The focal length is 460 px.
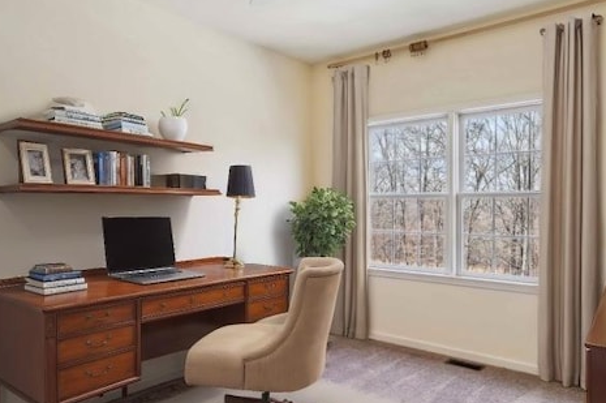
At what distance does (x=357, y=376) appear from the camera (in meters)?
3.17

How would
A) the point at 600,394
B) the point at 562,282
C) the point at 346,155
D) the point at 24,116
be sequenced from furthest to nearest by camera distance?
the point at 346,155 → the point at 562,282 → the point at 24,116 → the point at 600,394

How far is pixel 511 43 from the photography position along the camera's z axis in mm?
3370

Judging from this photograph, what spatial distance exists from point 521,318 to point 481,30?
2.13m

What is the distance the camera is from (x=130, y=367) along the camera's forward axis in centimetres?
217

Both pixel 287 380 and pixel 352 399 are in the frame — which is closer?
pixel 287 380

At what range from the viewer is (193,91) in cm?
338

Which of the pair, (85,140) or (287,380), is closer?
(287,380)

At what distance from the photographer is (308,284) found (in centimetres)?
205

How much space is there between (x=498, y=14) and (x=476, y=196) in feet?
4.29

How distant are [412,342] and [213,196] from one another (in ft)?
6.67

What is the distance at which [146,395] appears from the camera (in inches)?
114

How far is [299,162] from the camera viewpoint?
433 centimetres

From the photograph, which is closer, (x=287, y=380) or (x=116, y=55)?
(x=287, y=380)

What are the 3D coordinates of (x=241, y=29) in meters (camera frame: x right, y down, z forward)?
(-0.46, -1.29, 3.57)

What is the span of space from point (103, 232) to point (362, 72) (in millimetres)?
2555

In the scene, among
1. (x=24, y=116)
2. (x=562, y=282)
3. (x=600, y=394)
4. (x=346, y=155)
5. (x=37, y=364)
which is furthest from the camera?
(x=346, y=155)

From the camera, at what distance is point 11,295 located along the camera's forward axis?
7.08ft

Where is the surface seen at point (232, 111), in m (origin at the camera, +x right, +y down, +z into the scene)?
(-0.55, -0.70, 3.67)

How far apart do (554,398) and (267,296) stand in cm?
190

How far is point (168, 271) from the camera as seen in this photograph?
9.15 feet

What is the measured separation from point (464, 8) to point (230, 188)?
205 centimetres

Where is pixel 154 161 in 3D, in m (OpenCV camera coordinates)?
(-0.99, -0.26, 3.11)
